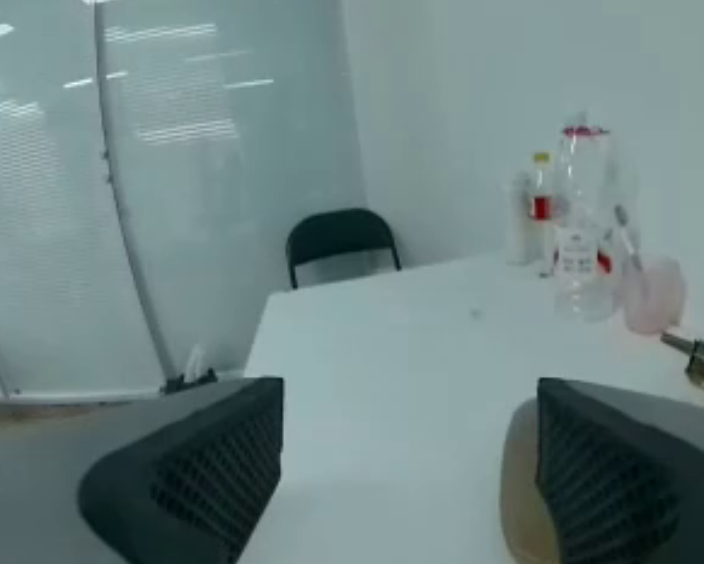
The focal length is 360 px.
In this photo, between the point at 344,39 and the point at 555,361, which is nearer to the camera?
the point at 555,361

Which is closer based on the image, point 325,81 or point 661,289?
point 661,289

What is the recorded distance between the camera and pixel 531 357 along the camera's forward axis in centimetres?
45.9

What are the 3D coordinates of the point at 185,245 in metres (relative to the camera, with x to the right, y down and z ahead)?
(-0.748, -0.143, 1.600)

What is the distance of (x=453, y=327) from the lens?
0.572 metres

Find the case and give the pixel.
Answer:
[523, 514]

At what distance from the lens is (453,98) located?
981 millimetres

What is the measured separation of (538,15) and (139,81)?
5.149 ft

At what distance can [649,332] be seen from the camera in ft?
1.374

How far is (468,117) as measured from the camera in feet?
3.023

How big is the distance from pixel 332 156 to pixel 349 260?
0.471 m

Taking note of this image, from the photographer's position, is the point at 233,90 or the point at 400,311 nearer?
the point at 400,311

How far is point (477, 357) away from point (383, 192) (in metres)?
1.164

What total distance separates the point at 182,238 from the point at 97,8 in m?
1.120

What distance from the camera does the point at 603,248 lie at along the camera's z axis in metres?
0.440

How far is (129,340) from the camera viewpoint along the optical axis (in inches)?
68.57

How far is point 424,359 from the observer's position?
20.15 inches

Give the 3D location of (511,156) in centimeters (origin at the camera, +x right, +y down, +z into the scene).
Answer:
(36.6, -28.3, 75.1)
